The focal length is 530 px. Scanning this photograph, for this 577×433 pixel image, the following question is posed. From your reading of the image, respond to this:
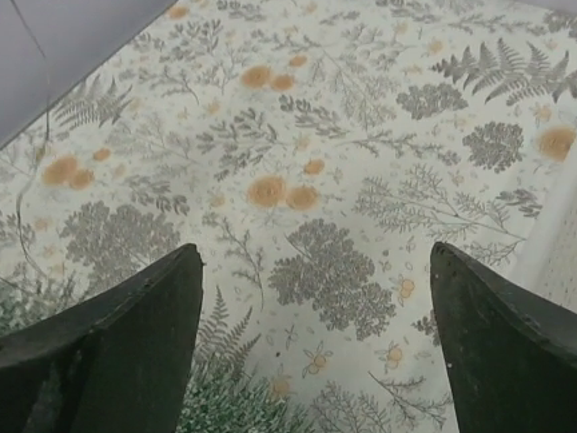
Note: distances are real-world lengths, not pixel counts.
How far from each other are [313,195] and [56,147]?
1.187 feet

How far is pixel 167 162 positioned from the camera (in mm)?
604

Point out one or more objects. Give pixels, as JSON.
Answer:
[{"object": "thin thread", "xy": [48, 118]}]

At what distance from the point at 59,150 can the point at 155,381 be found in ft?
2.062

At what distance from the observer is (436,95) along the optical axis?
547 millimetres

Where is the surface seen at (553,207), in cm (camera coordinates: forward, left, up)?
(32.6, -17.1, 0.5)

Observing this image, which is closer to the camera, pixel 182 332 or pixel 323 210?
pixel 182 332

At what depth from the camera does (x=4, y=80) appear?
750 millimetres

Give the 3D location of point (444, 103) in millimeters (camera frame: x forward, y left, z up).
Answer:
(538, -164, 119)

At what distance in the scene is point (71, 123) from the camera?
69.6cm

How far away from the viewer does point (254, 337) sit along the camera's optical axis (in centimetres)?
45.4

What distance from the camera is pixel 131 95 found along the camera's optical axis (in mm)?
694

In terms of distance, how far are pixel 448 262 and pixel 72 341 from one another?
0.087 m

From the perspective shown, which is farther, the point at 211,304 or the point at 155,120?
the point at 155,120

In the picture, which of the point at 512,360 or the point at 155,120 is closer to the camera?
the point at 512,360

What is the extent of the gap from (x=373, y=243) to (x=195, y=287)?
0.340 m

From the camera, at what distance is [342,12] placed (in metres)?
0.670

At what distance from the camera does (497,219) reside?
448mm
